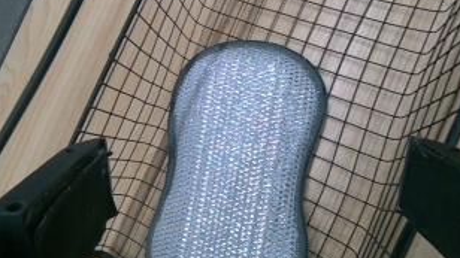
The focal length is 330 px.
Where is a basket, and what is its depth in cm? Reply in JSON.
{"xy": [396, 18], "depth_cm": 19.7}
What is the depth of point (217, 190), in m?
0.195
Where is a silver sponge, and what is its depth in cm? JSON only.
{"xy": [227, 255], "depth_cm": 18.7}
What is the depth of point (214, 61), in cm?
21.0
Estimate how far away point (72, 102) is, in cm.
27.0
